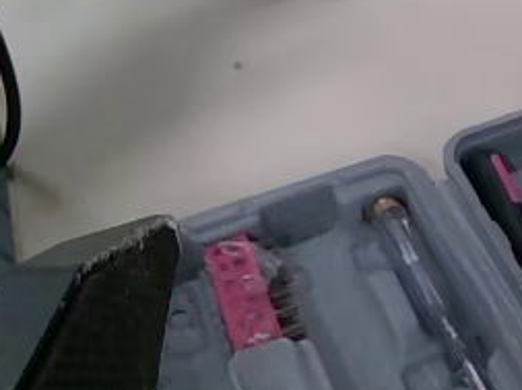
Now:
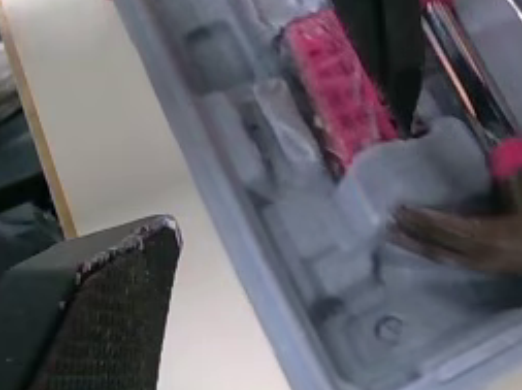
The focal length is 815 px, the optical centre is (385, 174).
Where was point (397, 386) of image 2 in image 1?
out of view
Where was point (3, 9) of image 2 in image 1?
hidden
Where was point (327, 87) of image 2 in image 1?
out of view
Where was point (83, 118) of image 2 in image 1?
out of view
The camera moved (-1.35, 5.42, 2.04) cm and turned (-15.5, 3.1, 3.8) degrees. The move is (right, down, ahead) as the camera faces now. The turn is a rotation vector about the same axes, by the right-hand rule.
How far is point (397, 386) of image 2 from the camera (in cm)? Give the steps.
Match in image 1: out of view, so can't triangulate
Depth ~ 18.2 cm
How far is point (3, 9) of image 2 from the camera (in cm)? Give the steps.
Match in image 1: hidden, so can't triangulate
Depth ~ 26.2 cm
